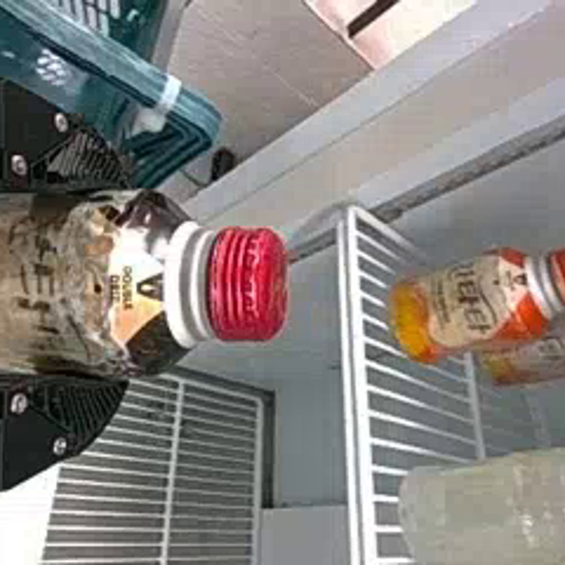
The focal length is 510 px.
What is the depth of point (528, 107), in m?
0.319
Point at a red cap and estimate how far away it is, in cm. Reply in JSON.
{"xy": [248, 286], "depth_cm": 16.2}
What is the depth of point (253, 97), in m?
1.116
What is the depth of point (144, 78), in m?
0.166
